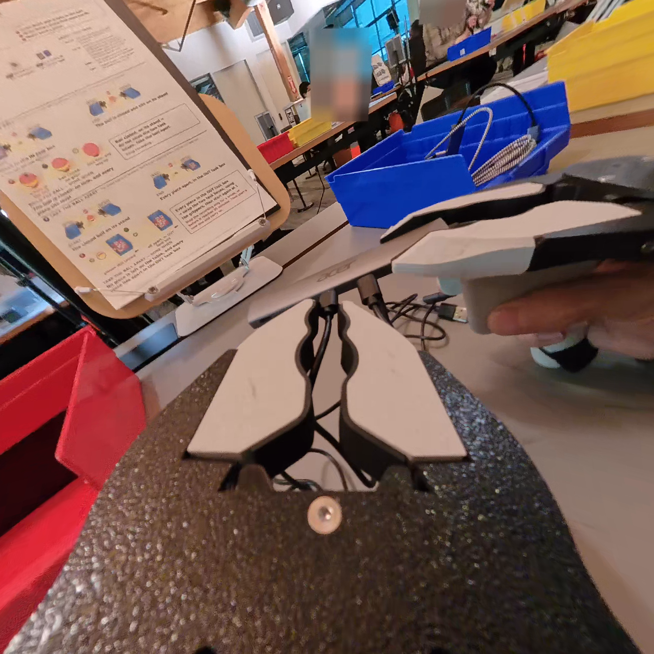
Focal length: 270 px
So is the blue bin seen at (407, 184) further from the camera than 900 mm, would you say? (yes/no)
no
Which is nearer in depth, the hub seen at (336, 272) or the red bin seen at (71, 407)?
the hub
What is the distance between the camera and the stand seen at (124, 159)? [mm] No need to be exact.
about 393 mm
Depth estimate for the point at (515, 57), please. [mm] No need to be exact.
about 2896 mm
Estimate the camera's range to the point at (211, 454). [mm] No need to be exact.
about 63 mm
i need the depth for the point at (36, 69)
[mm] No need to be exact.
about 377 mm
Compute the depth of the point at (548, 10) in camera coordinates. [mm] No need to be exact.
about 2400 mm
